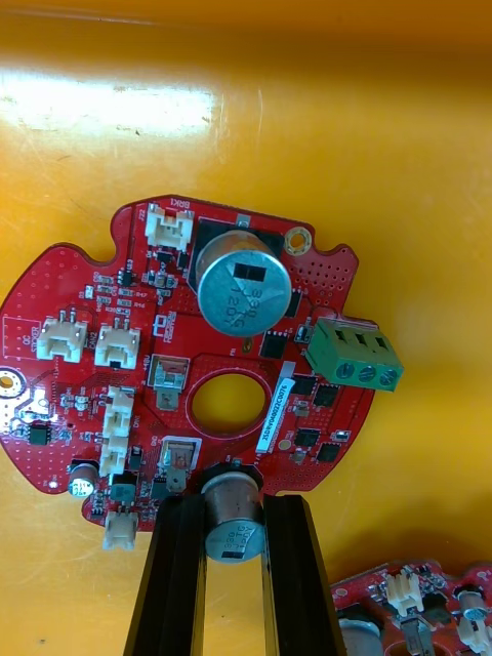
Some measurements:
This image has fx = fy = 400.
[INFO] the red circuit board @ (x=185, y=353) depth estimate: 9.2 centimetres
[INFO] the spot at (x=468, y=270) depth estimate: 9.3 centimetres
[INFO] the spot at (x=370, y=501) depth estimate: 11.8 centimetres
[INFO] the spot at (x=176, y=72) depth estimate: 7.8 centimetres
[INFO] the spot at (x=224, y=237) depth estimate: 7.7 centimetres
